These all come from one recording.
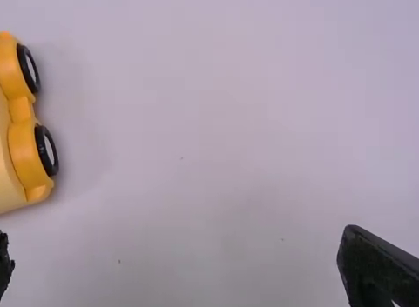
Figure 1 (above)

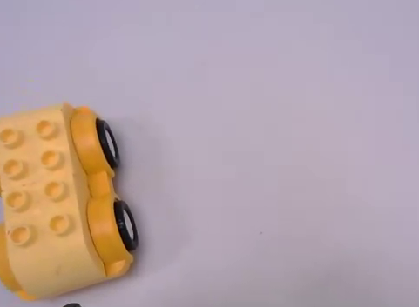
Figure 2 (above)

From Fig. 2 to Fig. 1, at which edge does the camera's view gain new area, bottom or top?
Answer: bottom
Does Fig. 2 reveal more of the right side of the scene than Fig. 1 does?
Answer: no
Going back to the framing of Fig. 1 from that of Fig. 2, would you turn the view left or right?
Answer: right
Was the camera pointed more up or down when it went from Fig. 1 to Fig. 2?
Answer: up
